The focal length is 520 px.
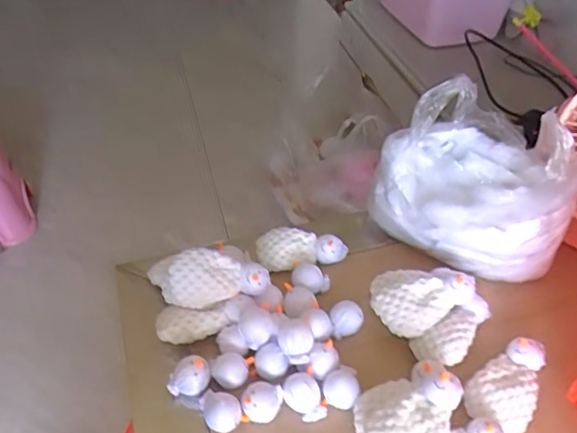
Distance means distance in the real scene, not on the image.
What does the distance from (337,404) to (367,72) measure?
143.1 centimetres

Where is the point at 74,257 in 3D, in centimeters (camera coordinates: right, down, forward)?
(-56.6, 10.9, 135.9)

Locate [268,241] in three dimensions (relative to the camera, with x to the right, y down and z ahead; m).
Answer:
(-0.017, 0.022, 0.462)

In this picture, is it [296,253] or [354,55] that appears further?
[354,55]

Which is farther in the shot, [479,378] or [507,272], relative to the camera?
[507,272]

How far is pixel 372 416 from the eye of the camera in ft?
1.11

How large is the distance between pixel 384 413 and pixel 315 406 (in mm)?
50

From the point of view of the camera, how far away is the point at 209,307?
400 mm

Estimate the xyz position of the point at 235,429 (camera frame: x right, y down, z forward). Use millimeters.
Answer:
(-36, 146, 357)

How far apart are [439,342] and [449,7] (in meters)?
1.09

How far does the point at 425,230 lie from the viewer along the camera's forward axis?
452 millimetres

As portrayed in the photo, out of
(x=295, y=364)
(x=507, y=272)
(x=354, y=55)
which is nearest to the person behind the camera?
(x=295, y=364)

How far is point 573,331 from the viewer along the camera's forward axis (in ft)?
1.43

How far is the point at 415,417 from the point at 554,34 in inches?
46.89

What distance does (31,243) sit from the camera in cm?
138.4

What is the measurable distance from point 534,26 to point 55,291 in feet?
4.45

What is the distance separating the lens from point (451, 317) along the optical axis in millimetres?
401

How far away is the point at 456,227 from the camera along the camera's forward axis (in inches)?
16.73

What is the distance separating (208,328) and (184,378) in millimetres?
44

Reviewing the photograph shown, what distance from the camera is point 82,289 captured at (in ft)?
4.37

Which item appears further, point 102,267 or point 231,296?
point 102,267

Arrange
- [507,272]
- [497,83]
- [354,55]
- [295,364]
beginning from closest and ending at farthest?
[295,364] → [507,272] → [497,83] → [354,55]

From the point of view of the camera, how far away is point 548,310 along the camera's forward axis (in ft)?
1.46
